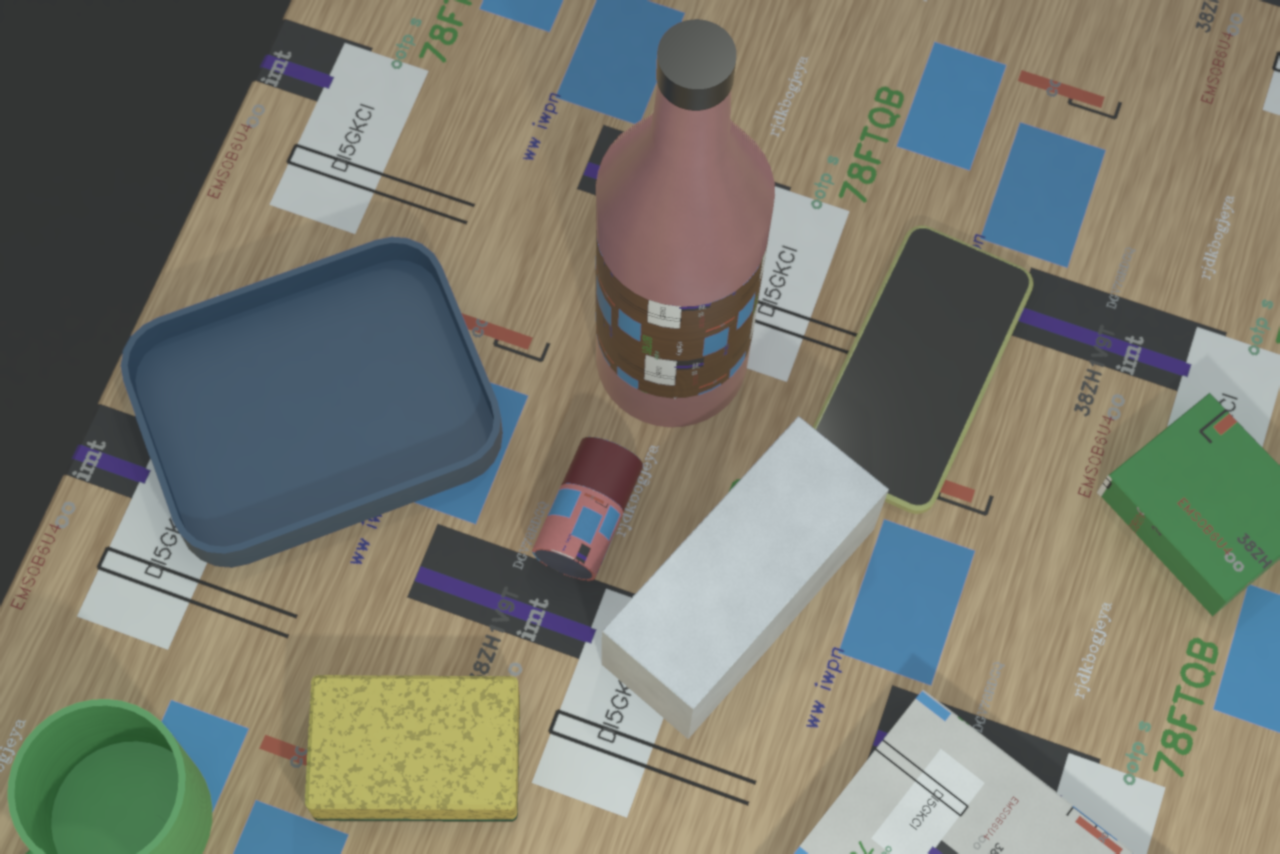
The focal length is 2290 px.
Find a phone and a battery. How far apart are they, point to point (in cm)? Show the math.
Phone: at (923, 363), depth ≈ 113.5 cm
Battery: at (588, 508), depth ≈ 108.0 cm
Gap across the image ≈ 17.9 cm
Depth gap = 113.5 − 108.0 = 5.5 cm
Straight-line distance = √(gap across the image² + depth gap²) = √(17.9² + 5.5²) = 18.7 cm
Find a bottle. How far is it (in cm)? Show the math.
Pixel: (681, 240)
Opposite edges: (596, 223), (770, 223)
Apparent span = 770 − 596 = 174 px
Real span ≈ 7.3 cm
Depth = focal length × real span ÷ apparent span = 2290 × 7.3 ÷ 174 = 96.1 cm
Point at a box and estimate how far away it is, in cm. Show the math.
Pixel: (1203, 502)
Opposite edges: (1152, 440), (1270, 567)
Apparent span = √((1270 − 1152)² + (567 − 440)²) = 173 px
Real span ≈ 8.2 cm
Depth = focal length × real span ÷ apparent span = 2290 × 8.2 ÷ 173 = 108.5 cm
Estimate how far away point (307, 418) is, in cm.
112.5
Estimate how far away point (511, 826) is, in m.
1.059
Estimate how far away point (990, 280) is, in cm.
115.2
